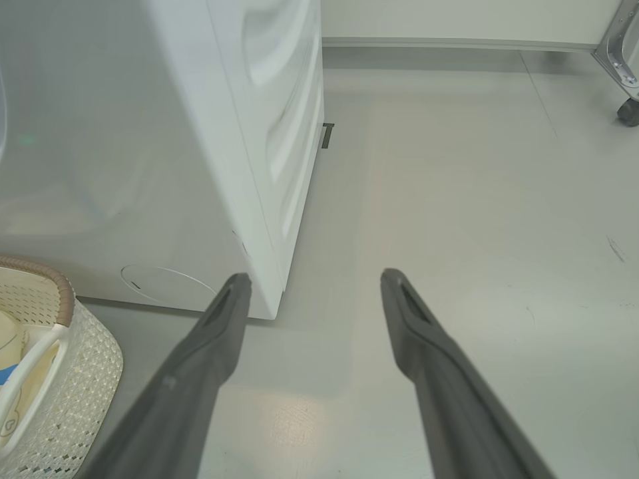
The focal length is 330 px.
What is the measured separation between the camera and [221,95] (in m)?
0.19

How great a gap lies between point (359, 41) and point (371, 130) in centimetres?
22.5

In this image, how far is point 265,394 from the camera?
366 mm

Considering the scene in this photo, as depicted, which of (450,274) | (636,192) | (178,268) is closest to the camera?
(178,268)

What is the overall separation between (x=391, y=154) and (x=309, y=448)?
18.54 inches

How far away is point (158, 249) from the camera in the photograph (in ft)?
0.90

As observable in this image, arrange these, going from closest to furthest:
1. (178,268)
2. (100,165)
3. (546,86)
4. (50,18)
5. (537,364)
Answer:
(50,18) → (100,165) → (178,268) → (537,364) → (546,86)

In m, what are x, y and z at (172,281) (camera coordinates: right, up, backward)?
(-0.147, -0.041, -0.326)

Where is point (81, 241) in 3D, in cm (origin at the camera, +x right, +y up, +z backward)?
(-20.9, -0.2, -28.4)

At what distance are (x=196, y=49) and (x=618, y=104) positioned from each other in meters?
0.85

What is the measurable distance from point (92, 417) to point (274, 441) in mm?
183

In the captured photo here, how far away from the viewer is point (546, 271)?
440 mm

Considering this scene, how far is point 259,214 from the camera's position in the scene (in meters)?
0.28

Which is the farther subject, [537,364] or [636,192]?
[636,192]

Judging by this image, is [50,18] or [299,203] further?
[299,203]

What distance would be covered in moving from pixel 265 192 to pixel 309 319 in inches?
7.67

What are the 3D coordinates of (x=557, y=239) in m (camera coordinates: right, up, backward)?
(0.340, 0.000, -0.469)

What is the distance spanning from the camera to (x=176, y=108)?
0.16 m

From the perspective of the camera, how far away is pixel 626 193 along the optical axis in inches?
20.19

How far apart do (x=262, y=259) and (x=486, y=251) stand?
0.33 metres

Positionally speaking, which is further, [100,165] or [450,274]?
[450,274]

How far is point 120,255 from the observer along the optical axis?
29.5cm

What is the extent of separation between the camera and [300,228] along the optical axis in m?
0.50
